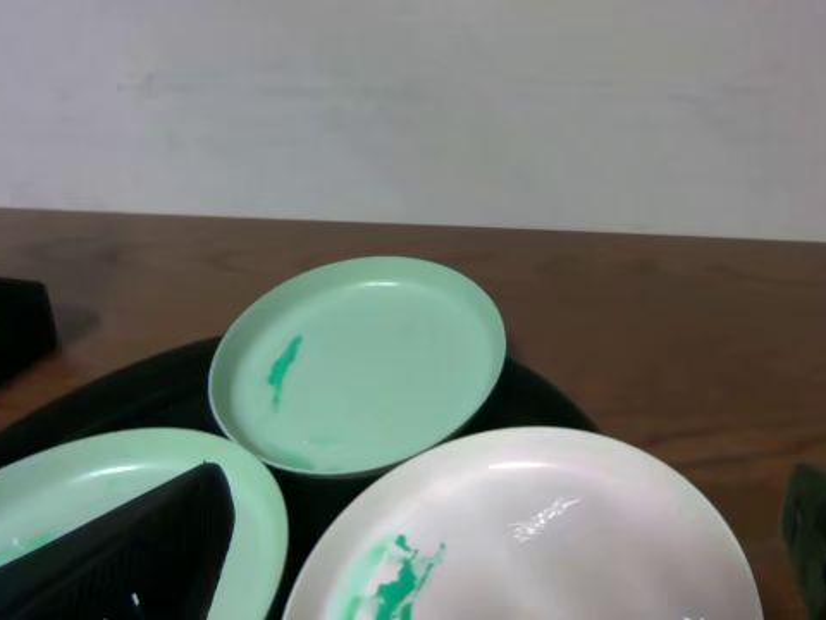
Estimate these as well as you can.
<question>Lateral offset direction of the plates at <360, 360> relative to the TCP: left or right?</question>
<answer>The plates at <360, 360>? left.</answer>
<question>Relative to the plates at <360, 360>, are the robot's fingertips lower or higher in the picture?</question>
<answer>The robot's fingertips are lower in the picture.</answer>
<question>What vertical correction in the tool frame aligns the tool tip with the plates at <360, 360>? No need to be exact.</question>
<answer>Move 5 inches down.</answer>
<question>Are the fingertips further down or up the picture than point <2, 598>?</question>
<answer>In the picture, the fingertips appear further up.</answer>
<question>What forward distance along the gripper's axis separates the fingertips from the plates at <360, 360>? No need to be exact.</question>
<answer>The plates at <360, 360>: 10 inches.</answer>
